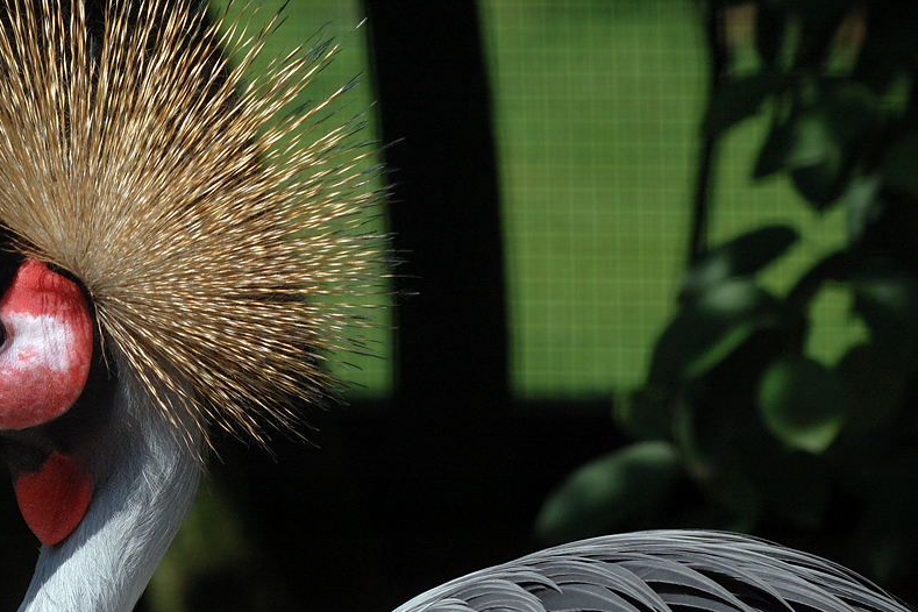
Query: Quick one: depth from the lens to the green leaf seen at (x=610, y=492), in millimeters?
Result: 729
